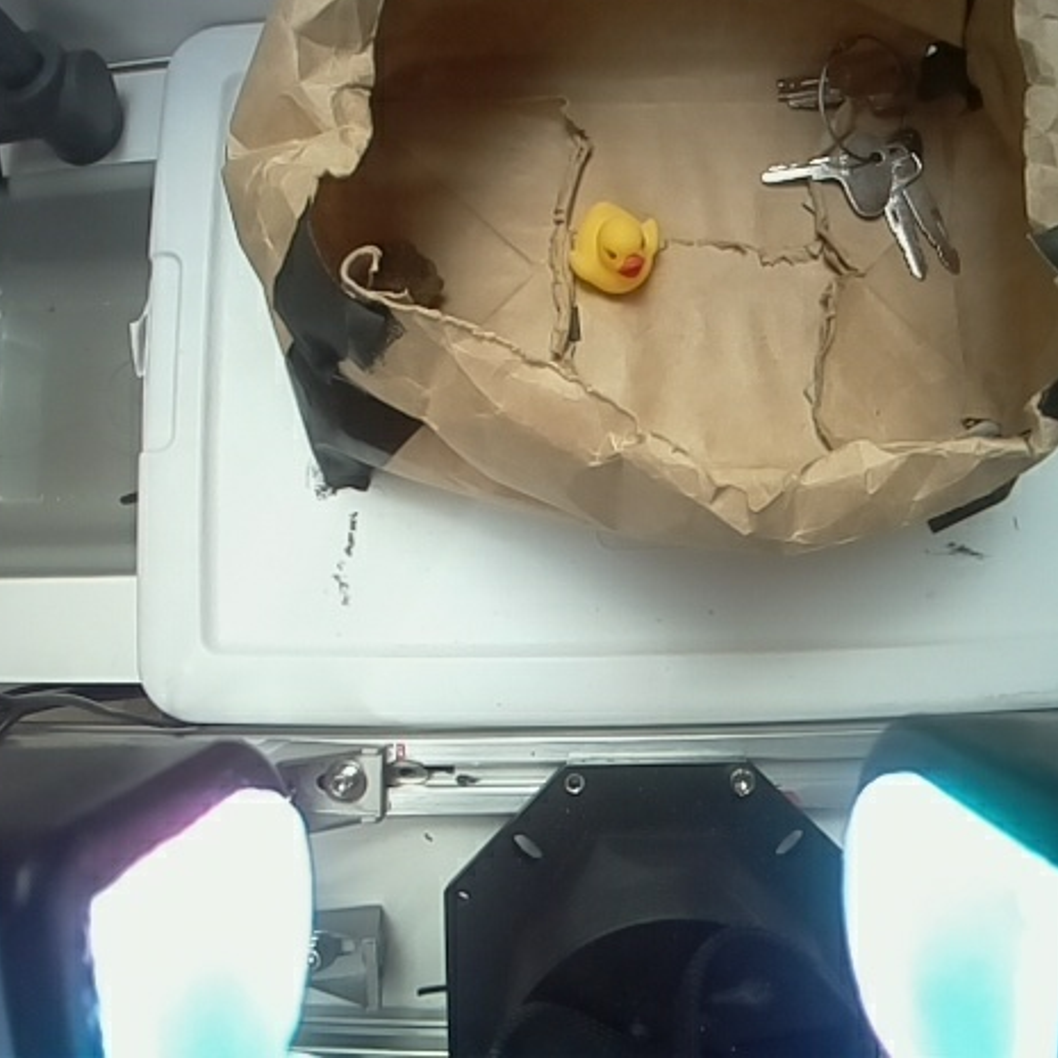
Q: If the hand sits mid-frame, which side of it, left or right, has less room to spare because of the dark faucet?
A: left
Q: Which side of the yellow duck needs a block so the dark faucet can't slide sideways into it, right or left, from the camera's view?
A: left
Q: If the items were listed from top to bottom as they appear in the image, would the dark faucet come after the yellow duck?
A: no
